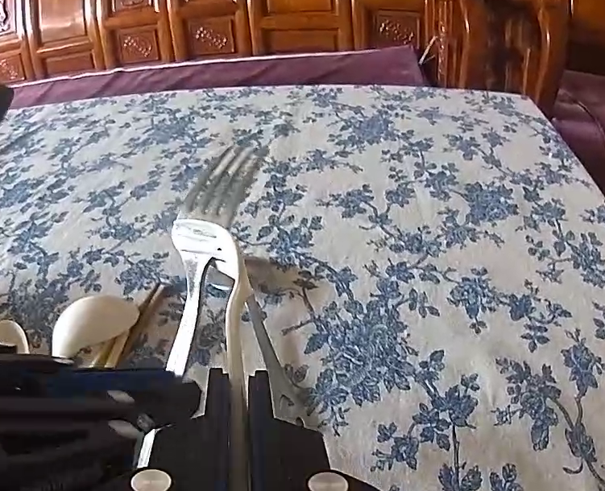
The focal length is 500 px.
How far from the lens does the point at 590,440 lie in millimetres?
214

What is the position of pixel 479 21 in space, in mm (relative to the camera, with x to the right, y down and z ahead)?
(261, -319, 629)

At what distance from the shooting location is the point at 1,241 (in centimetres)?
38.2

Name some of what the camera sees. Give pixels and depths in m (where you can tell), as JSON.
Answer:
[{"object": "blue-flowered tablecloth", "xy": [442, 285], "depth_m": 0.317}, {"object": "white plastic fork", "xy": [237, 285]}]

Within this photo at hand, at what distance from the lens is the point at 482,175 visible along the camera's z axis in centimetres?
43.4

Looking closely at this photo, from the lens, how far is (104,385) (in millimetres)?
162

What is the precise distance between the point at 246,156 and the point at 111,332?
0.259 m

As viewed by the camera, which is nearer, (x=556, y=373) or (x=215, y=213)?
(x=556, y=373)

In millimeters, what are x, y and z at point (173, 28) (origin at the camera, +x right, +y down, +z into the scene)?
(-333, -591, 1219)

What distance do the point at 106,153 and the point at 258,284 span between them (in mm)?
293

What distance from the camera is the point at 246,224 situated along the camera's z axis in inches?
15.06

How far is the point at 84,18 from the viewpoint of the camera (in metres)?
1.230

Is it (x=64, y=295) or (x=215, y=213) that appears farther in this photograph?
(x=215, y=213)

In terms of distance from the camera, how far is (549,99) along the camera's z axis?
0.683m

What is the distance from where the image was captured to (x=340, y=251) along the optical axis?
13.83 inches

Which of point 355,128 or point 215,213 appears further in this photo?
point 355,128

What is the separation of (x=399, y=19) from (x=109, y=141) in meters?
0.881

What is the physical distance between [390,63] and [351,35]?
0.597ft
